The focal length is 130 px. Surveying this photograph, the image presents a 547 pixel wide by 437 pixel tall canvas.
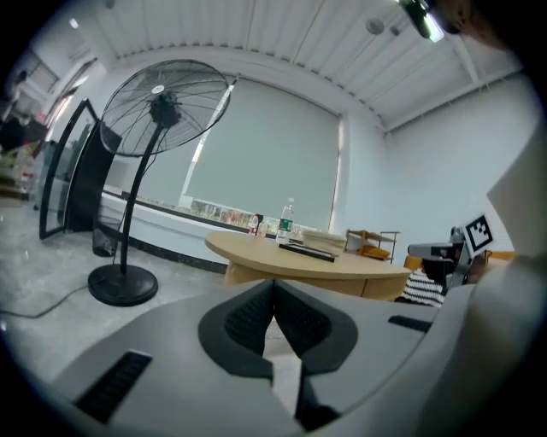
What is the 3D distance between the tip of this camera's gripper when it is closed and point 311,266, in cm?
20.7

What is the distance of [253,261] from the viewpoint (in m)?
0.236

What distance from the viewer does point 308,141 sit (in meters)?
1.700

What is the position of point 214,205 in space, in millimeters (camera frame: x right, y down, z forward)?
(-653, -104, 1369)

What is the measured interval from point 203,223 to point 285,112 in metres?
1.913

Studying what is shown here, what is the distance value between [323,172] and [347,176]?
344mm

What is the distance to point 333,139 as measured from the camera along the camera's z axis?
1.840 metres

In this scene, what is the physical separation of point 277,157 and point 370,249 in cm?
165.9

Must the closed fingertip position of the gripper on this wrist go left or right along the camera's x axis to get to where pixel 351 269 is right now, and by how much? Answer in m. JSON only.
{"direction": "right", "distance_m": 0.230}

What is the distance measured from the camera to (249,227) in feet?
4.890

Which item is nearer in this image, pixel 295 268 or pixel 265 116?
pixel 295 268

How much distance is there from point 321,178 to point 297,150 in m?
0.519

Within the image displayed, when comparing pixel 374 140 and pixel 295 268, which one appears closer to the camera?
pixel 295 268

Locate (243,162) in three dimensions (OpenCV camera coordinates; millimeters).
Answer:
(-356, -611, 1437)

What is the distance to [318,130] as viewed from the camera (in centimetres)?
176.3

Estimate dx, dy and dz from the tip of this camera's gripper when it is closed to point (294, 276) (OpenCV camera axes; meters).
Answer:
(0.035, 0.077, 0.141)

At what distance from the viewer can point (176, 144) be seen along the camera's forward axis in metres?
1.226

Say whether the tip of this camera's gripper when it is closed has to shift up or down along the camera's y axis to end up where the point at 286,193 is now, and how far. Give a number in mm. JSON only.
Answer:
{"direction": "up", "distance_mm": 315}

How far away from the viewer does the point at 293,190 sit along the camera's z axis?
62.72 inches

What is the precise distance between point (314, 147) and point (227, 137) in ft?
3.962

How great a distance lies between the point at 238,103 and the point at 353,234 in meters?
2.352

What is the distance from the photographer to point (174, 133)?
1220 millimetres

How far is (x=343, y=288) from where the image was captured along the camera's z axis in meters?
0.304

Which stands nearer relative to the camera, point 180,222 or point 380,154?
point 180,222

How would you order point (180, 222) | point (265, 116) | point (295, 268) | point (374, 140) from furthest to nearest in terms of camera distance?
1. point (374, 140)
2. point (265, 116)
3. point (180, 222)
4. point (295, 268)

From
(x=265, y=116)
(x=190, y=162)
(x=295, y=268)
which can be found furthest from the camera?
(x=265, y=116)

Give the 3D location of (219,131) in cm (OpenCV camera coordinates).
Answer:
(-66.9, -102.4, 137.1)
